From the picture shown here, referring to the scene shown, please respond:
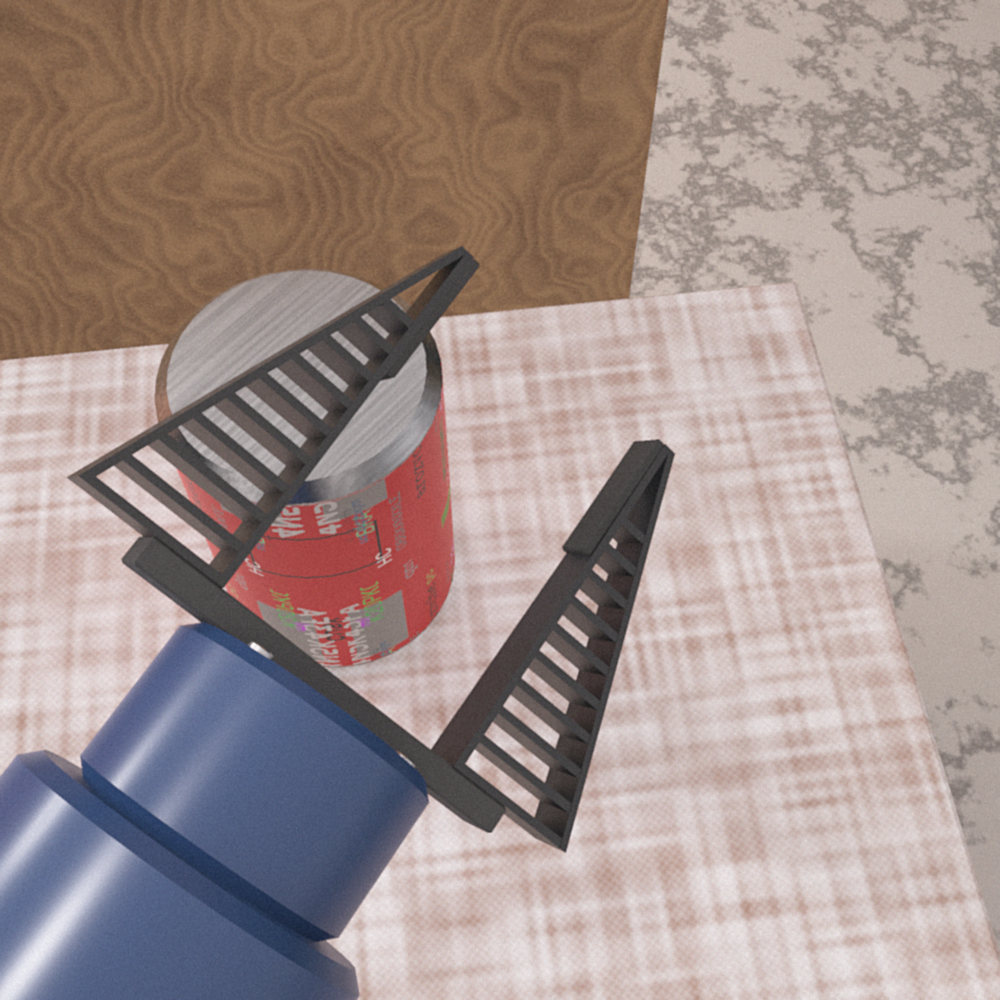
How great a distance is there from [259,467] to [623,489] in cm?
7.7

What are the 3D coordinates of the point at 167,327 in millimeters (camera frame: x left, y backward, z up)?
(222, -870, 115)

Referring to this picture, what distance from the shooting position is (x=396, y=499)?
33.4cm

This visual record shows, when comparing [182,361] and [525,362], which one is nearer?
[182,361]

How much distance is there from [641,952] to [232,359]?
0.199 m

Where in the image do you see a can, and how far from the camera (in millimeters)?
(361, 499), 323 millimeters

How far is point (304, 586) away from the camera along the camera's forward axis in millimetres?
356

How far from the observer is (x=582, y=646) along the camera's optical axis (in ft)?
0.853

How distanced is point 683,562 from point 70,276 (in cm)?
53.3

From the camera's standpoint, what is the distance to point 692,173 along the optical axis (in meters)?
1.350

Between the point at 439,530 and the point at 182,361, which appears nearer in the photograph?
the point at 182,361

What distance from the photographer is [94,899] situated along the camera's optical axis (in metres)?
0.193

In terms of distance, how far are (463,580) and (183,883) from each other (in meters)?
0.234

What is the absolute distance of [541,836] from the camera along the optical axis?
258 mm

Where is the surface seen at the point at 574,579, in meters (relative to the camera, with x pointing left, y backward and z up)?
(-0.015, -0.260, -0.016)

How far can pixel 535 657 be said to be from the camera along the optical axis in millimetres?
255

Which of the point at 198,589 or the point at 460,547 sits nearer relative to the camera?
the point at 198,589

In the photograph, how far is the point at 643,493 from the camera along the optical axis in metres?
0.274
